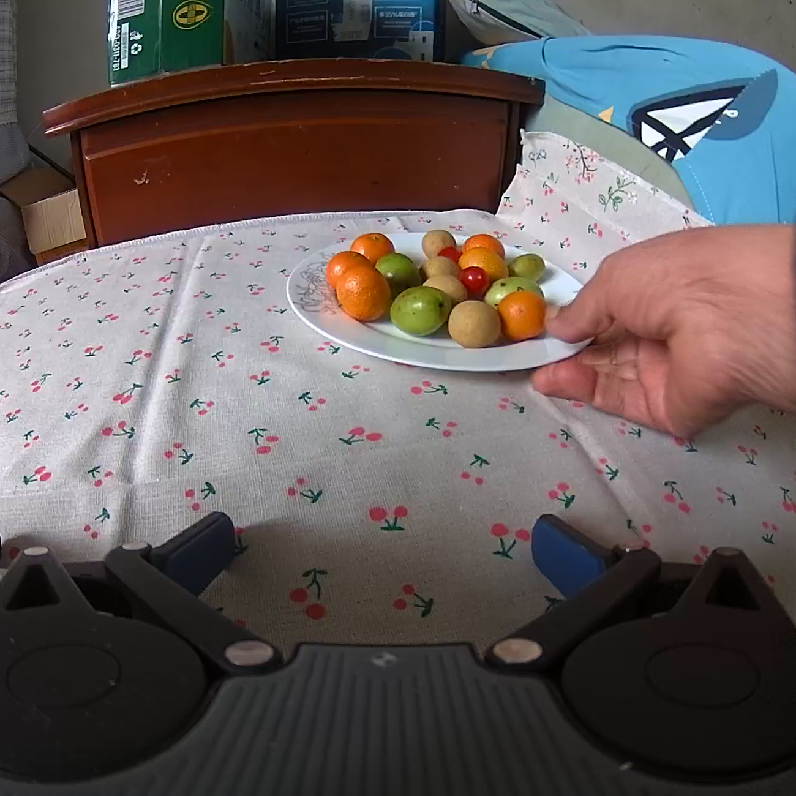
The real width of the green fruit at pixel column 420, row 310 is roughly 30 mm.
The direct distance between the green fruit at pixel column 420, row 310 and the white plate at pixel column 312, row 299 works out to 71 mm.
Depth comparison of the green fruit at pixel column 420, row 310 and the blue box: the farther is the blue box.
